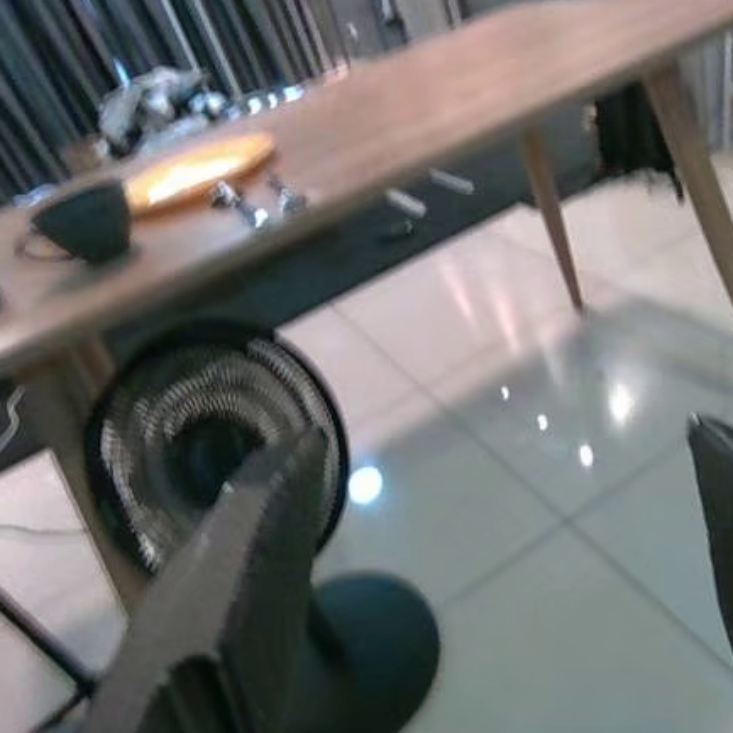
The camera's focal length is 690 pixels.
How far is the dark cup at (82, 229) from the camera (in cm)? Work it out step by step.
Actual span ≈ 6.7 cm
Edges: (53, 241), (129, 211)
Span in pixels = √((129 - 53)² + (241 - 211)²) = 82 px
Distance = focal length · actual span / span in pixels = 690 · 6.7 / 82 = 56.4 cm
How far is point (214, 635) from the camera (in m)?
0.066
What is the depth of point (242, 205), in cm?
61.7
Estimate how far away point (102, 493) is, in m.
0.630
